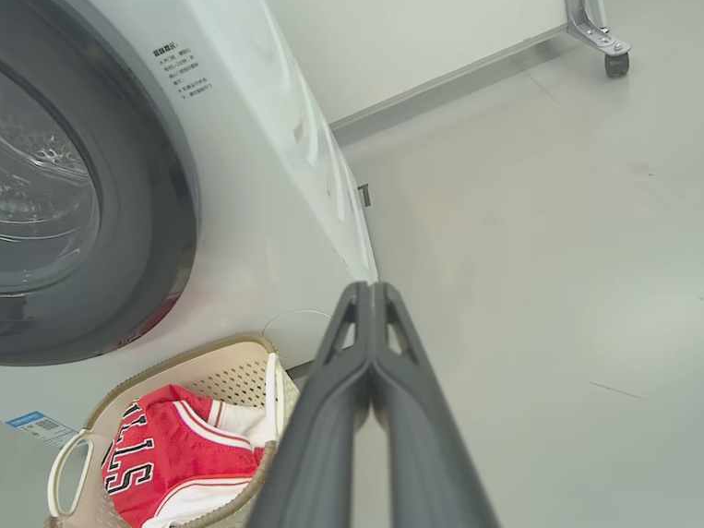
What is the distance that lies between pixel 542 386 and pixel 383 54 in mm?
740

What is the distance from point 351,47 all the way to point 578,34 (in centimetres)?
47.1

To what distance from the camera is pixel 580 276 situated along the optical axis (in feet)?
2.038

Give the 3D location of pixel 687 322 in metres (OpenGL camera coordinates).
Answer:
(0.385, -0.067, -0.517)

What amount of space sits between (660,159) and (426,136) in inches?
18.21

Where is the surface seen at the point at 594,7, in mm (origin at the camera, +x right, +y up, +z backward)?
(478, 506, -872)

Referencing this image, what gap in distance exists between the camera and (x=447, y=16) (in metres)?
0.901

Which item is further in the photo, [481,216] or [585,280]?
[481,216]

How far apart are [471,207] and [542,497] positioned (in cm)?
49.5

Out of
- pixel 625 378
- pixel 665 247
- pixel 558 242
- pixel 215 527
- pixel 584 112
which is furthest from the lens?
pixel 584 112

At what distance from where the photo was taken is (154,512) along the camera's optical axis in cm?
49.2

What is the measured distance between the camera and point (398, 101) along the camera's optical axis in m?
1.025

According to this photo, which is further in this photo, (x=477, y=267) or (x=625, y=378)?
(x=477, y=267)

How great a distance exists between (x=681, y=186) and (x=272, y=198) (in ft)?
1.989

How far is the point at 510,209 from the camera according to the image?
0.772 m

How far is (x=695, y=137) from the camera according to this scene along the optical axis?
2.368 ft

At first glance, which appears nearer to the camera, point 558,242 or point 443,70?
point 558,242

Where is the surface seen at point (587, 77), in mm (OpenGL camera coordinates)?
(503, 400, -957)

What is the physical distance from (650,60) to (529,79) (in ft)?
0.786

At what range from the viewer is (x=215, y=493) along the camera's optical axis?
0.476 m

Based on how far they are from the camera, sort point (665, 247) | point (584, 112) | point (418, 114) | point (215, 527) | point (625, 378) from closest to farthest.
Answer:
point (215, 527)
point (625, 378)
point (665, 247)
point (584, 112)
point (418, 114)

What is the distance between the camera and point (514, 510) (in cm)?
45.0

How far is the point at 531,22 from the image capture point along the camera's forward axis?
0.912 meters
